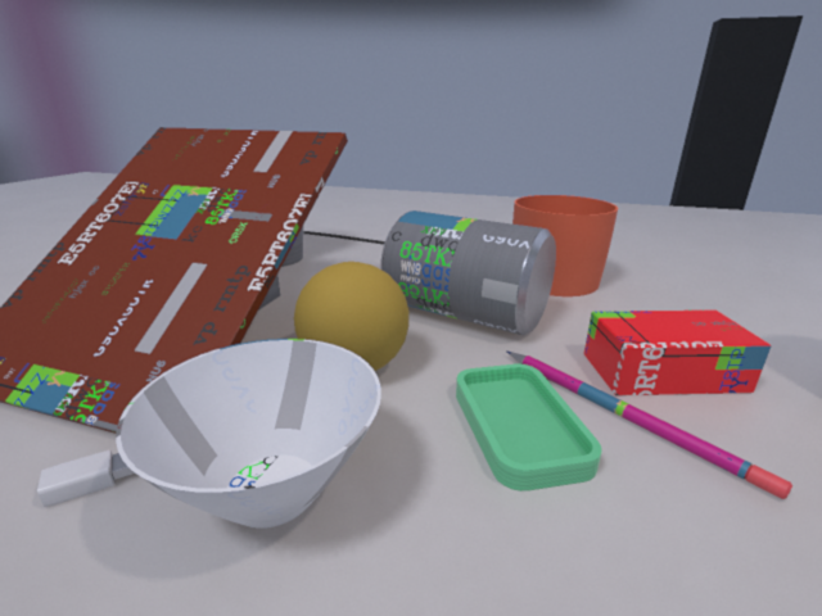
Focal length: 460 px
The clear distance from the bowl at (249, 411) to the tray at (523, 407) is 2.3 inches.
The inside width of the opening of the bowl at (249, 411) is 3.5 inches.
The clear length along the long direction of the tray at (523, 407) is 2.9 inches.
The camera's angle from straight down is 66 deg.
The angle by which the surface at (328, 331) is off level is 77 deg.
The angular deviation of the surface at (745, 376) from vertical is 0 deg.
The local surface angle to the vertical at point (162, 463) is 30 deg.
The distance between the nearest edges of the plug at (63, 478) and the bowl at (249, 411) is 1.2 inches.
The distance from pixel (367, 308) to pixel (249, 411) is 3.0 inches.
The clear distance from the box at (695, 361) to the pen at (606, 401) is 0.4 inches.
